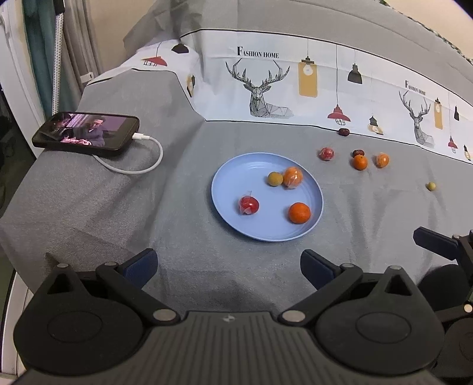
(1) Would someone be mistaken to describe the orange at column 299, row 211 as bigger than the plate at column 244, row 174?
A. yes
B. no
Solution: A.
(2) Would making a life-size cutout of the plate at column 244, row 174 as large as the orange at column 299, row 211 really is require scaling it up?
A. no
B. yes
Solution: A.
